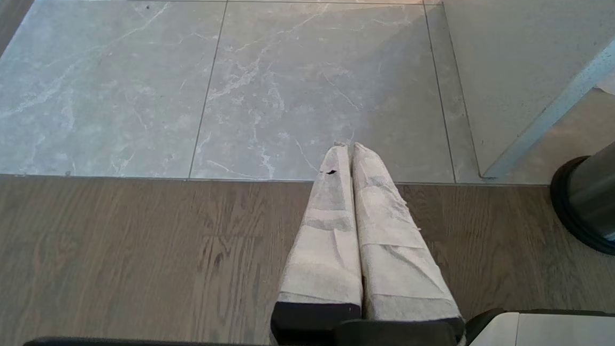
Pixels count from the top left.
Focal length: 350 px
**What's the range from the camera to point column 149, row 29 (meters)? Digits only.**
1.033

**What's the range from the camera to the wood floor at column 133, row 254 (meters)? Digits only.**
0.726

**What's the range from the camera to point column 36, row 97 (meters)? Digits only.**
0.916

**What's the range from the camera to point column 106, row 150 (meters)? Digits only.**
0.840

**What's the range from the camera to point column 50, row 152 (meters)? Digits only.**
0.839

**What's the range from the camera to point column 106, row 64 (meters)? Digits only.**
0.968

